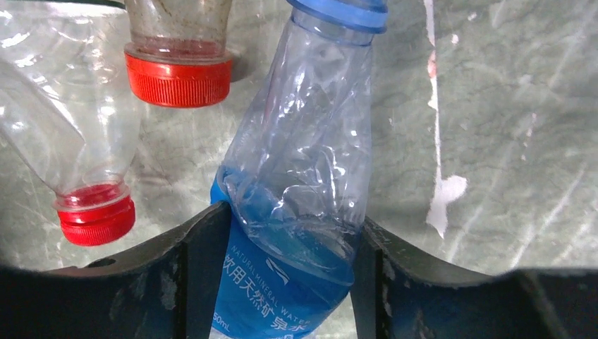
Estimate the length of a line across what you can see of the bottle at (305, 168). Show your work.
Actual size ~ 6.7 cm
Opposite edges: (224, 160), (370, 175)
Apparent size = sqrt((370 - 224)**2 + (175 - 160)**2) = 147 px
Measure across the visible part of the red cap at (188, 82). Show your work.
Actual size ~ 3.8 cm
Opposite edges: (129, 79), (229, 85)
Apparent size = sqrt((229 - 129)**2 + (85 - 79)**2) = 100 px
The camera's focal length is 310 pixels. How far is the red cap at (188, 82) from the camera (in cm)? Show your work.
Depth = focal length * actual size / apparent size = 310 * 3.8 / 100 = 11.8 cm
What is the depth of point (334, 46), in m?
0.106
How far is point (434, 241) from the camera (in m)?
0.154
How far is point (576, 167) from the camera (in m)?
0.126
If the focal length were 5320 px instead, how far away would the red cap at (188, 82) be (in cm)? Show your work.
Depth = focal length * actual size / apparent size = 5320 * 3.8 / 100 = 202.2 cm
